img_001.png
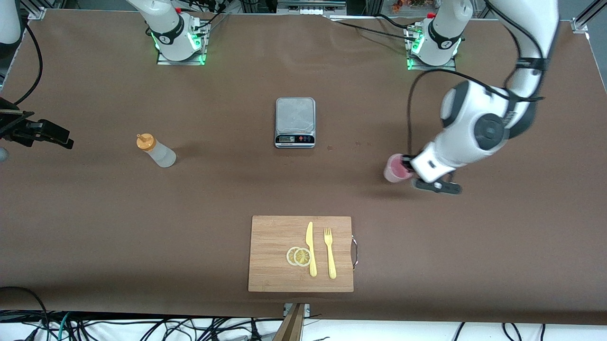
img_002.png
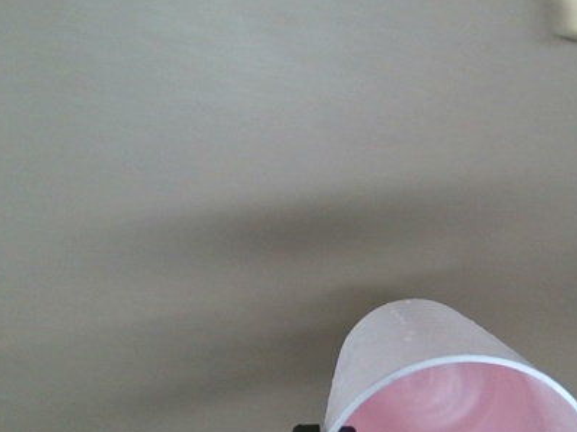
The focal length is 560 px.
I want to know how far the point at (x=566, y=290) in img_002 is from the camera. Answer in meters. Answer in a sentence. The z-distance from the camera to the point at (x=566, y=290) in img_002 is 0.313 metres.
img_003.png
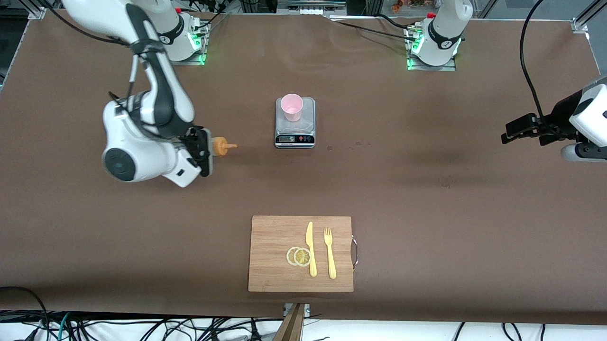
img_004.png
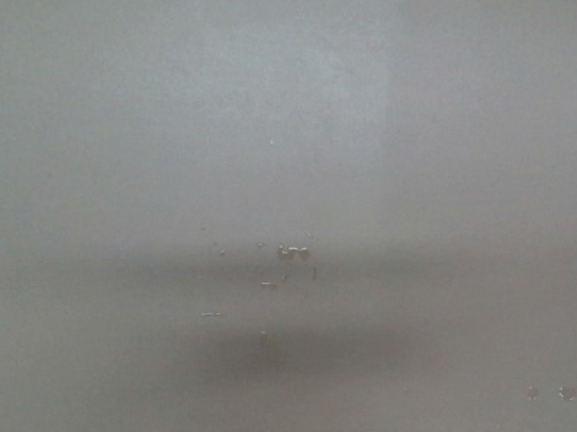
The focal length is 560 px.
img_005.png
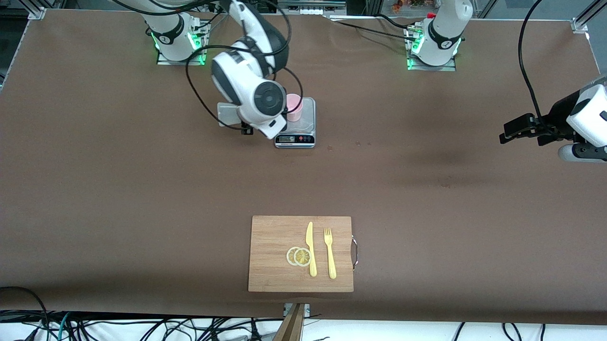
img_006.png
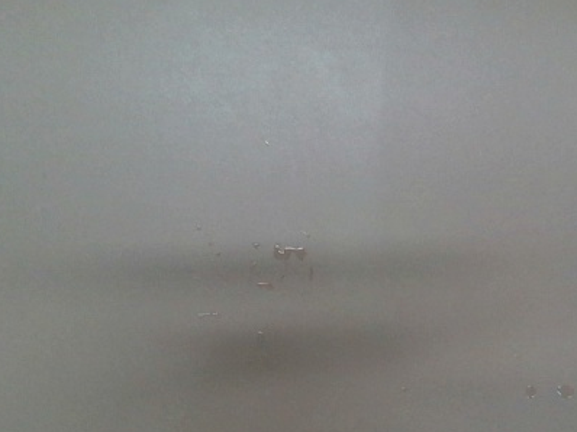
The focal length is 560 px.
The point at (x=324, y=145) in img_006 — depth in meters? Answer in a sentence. From the lens, the point at (x=324, y=145) in img_006 is about 0.552 metres away.
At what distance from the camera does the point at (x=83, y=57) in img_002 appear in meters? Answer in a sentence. The picture puts the point at (x=83, y=57) in img_002 at a depth of 0.294 metres.
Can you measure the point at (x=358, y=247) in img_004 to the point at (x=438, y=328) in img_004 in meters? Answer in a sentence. The real-world distance between the point at (x=358, y=247) in img_004 and the point at (x=438, y=328) in img_004 is approximately 0.122 metres.
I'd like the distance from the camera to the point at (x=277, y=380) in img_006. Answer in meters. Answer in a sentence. Seen from the camera, the point at (x=277, y=380) in img_006 lies at a depth of 0.578 metres.
